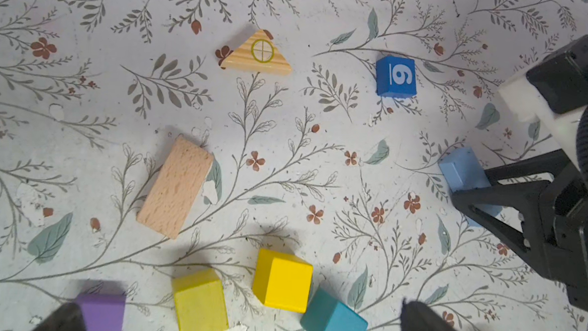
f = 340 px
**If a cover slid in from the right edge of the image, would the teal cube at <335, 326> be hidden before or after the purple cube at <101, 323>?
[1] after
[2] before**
2

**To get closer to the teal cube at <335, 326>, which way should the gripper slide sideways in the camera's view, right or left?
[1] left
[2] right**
2

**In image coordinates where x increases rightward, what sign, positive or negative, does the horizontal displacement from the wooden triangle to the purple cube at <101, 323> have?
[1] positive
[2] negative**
2

